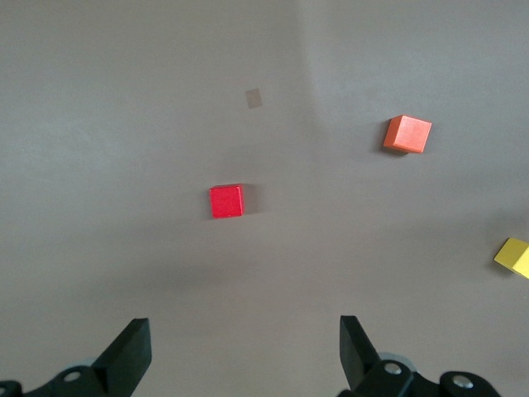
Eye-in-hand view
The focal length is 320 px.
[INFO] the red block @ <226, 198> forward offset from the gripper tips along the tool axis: 13.8 inches.
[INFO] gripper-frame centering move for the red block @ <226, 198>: Left 2.1 inches, up 1.5 inches.
